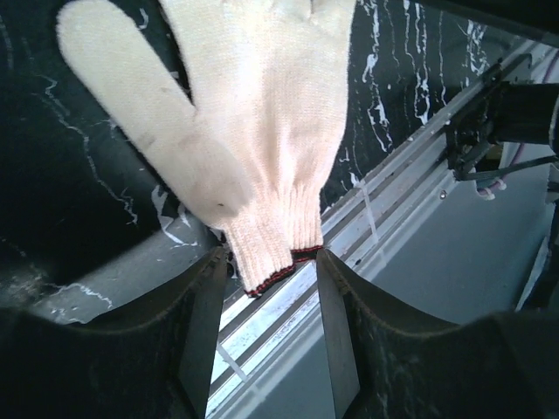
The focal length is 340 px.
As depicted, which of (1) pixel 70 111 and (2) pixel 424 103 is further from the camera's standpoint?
(2) pixel 424 103

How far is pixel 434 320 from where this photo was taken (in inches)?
2.88

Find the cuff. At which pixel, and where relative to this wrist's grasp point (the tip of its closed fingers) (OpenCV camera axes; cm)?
[278, 240], offset (0.4, -0.3, 4.1)

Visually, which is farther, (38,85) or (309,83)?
(309,83)

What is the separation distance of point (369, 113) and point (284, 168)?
0.108 metres

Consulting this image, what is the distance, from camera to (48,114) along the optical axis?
130mm

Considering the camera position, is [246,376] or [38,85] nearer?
[38,85]

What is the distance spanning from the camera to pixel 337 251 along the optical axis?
0.271 m

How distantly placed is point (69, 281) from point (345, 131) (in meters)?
0.191

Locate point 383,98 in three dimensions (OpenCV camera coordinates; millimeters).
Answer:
(84, -88, 261)

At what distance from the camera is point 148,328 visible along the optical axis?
6.4cm

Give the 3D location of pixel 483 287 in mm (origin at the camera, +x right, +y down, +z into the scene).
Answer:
(329, 117, 529)

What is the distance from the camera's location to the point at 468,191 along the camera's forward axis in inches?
15.87

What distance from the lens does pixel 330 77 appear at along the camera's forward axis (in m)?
0.193

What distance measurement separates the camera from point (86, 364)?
48 millimetres

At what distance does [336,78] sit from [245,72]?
0.057 meters

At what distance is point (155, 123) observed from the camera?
0.151 metres

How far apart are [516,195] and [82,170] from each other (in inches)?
23.41
